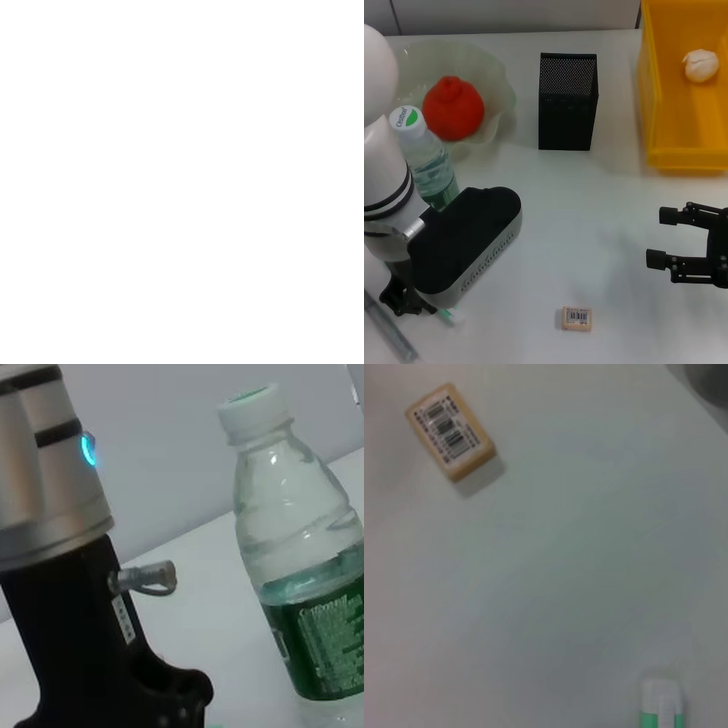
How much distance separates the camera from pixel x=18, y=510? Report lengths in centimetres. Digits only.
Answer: 33.6
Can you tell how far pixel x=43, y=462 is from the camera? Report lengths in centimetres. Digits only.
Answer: 34.9
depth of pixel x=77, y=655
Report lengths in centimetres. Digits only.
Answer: 37.1
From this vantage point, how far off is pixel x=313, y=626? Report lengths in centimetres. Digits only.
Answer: 39.8
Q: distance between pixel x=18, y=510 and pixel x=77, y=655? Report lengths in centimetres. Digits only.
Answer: 7.1
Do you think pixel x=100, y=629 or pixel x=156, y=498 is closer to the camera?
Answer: pixel x=100, y=629
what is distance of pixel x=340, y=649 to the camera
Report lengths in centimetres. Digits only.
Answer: 40.0
